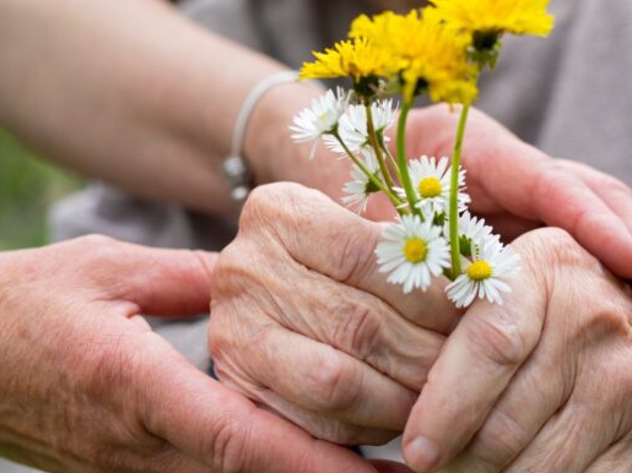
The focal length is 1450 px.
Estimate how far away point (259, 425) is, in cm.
49.5
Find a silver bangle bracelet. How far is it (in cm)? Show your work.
Pixel: (236, 156)
Edge pixels: (232, 199), (270, 75)
Span in the image = √((270 − 232)² + (199 − 75)²) = 130 px
Real span ≈ 6.0 cm
Distance = focal length × real span / span in the image = 1450 × 6.0 / 130 = 66.9 cm
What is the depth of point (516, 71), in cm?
73.2
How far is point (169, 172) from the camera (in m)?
0.724
